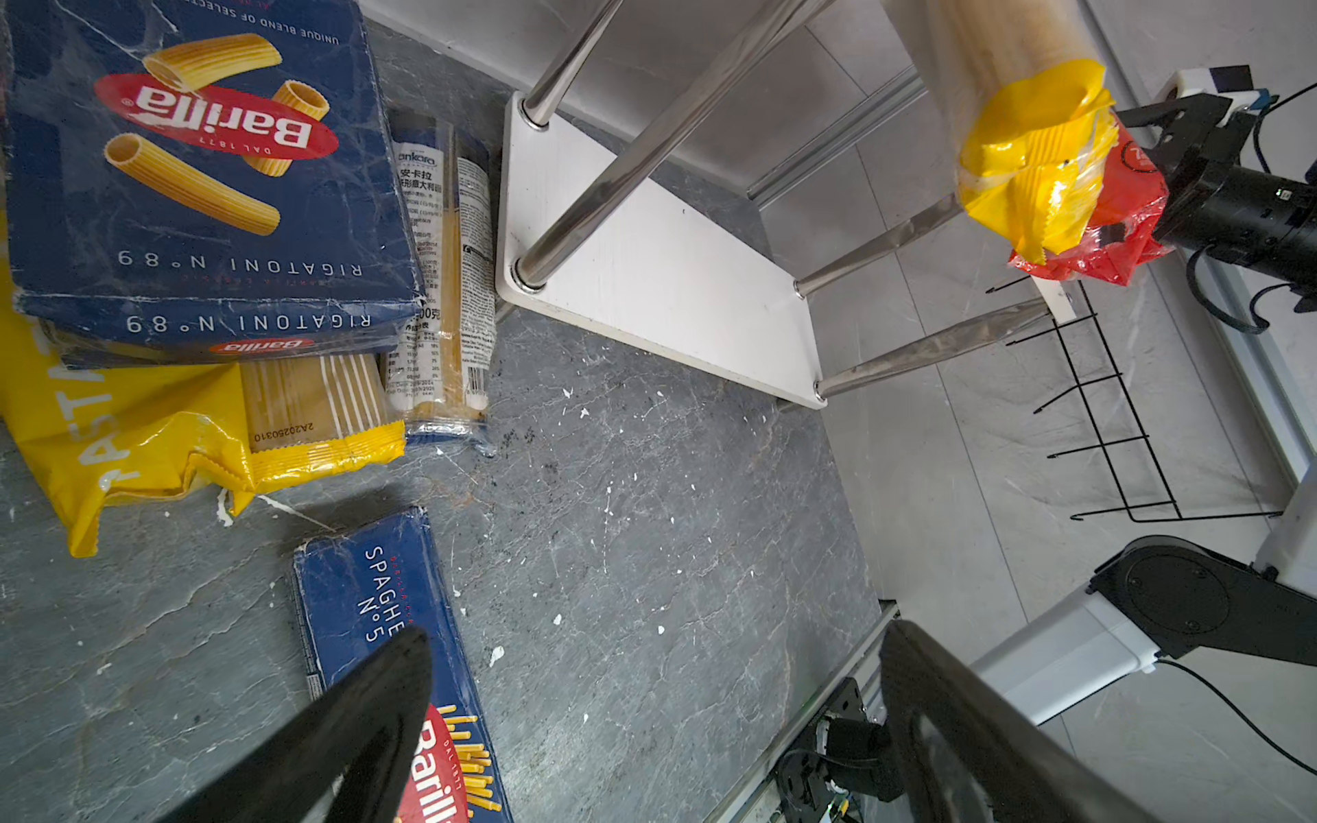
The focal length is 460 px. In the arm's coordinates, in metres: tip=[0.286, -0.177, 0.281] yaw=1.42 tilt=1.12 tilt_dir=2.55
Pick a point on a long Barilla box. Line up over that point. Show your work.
Long Barilla box: at (208, 227)
Going straight down, the gripper lands at: (353, 656)
Gap right in the picture ≈ -0.122 m
Gap up in the picture ≈ 0.164 m
Picture right, in the arm's axes = (cos(yaw), sin(yaw)) = (cos(1.42), sin(1.42)) = (0.150, 0.989)
Picture up, in the arm's axes = (-sin(yaw), cos(yaw)) = (-0.989, 0.150)
Move = gap right · picture right + gap up · picture up = -0.122 · (0.150, 0.989) + 0.164 · (-0.989, 0.150) = (-0.180, -0.096) m
New position = tip + move = (0.286, -0.177) + (-0.180, -0.096) = (0.106, -0.273) m
Distance to move = √((-0.180)² + (-0.096)²) = 0.204 m
Already lined up (within 0.02 m)? 0.204 ≥ 0.02, so no
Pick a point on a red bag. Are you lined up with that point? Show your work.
Red bag: at (1118, 244)
Going straight down, the gripper lands at: (353, 656)
Gap right in the picture ≈ 0.268 m
Gap up in the picture ≈ 0.196 m
Picture right, in the arm's axes = (cos(yaw), sin(yaw)) = (cos(1.42), sin(1.42)) = (0.150, 0.989)
Picture up, in the arm's axes = (-sin(yaw), cos(yaw)) = (-0.989, 0.150)
Move = gap right · picture right + gap up · picture up = 0.268 · (0.150, 0.989) + 0.196 · (-0.989, 0.150) = (-0.154, 0.294) m
New position = tip + move = (0.286, -0.177) + (-0.154, 0.294) = (0.132, 0.117) m
Distance to move = √((-0.154)² + 0.294²) = 0.332 m
Lined up (within 0.02 m)? 0.332 ≥ 0.02, so no
